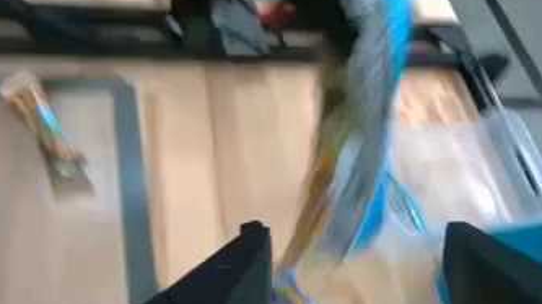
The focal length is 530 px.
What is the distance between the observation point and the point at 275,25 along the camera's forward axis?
67.4 cm

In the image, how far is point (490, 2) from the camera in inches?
94.88

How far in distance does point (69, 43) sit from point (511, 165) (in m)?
0.510

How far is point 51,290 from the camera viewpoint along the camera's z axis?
0.456 metres

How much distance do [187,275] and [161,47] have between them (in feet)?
1.885

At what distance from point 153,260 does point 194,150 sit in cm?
13.0

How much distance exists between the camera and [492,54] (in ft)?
2.302

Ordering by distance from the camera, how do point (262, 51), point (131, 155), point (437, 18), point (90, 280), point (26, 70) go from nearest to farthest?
point (90, 280)
point (131, 155)
point (26, 70)
point (262, 51)
point (437, 18)

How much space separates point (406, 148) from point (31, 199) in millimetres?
395

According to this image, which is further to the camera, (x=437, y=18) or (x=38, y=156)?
(x=437, y=18)

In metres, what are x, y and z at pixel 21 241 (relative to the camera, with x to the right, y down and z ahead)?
(-0.214, 0.078, 0.477)

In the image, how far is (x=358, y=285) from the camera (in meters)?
0.505

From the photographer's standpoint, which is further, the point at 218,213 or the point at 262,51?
the point at 262,51

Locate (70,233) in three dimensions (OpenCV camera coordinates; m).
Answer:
(-0.178, 0.073, 0.489)

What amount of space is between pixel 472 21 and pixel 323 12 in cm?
236.8

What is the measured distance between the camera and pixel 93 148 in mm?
546

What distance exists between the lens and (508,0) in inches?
96.24

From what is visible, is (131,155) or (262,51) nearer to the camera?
(131,155)

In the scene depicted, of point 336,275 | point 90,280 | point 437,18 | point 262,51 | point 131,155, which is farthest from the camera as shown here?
point 437,18

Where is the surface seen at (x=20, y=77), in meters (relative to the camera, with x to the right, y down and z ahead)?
(-0.258, -0.077, 0.573)

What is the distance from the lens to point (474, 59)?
702mm

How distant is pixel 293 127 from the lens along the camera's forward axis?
60.8 centimetres

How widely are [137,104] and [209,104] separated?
3.02 inches
